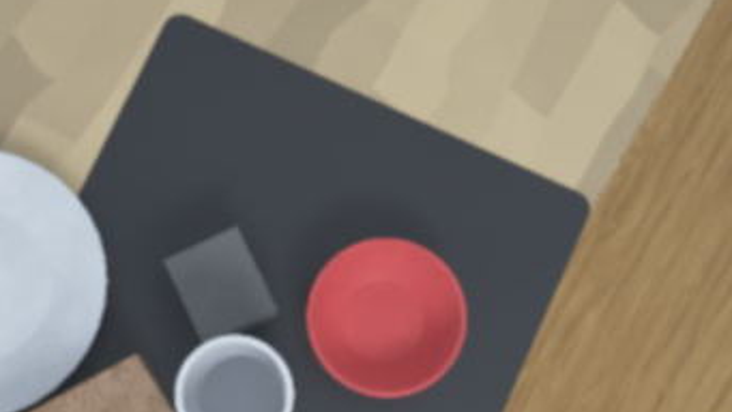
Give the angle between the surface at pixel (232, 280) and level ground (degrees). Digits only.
0
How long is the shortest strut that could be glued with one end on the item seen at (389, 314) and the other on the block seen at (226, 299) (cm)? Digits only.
2.3
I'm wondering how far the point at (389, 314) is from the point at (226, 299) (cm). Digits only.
13.3
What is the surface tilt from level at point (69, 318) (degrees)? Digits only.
24
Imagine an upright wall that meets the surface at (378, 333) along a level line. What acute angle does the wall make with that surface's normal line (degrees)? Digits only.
0
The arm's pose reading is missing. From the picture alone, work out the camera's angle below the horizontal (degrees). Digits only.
78
